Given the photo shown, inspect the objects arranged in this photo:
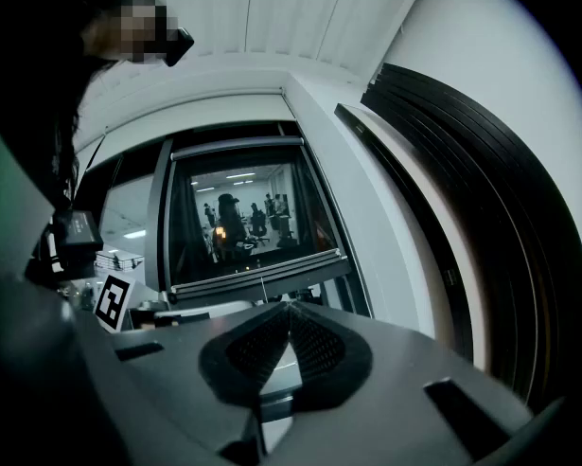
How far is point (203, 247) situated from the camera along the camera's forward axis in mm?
648

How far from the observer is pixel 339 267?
67.5 cm

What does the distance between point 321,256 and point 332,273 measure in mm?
100

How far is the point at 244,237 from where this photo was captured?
2.348 ft

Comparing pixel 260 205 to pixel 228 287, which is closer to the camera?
pixel 228 287

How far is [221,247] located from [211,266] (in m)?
0.106

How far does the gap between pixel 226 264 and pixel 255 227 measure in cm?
23.8

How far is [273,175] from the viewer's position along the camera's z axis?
2.807 feet

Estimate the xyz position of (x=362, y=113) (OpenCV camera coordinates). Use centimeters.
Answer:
(38.2, -63.1, 58.0)

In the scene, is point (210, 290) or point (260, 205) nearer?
point (210, 290)

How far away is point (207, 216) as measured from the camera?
700 mm

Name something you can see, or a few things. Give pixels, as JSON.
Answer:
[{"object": "bar", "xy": [259, 275]}]

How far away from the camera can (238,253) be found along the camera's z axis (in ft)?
2.239

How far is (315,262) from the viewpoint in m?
0.658

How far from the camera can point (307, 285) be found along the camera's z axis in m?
0.624

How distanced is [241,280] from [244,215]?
351 mm

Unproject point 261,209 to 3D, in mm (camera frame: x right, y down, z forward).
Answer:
(-164, -130, 782)
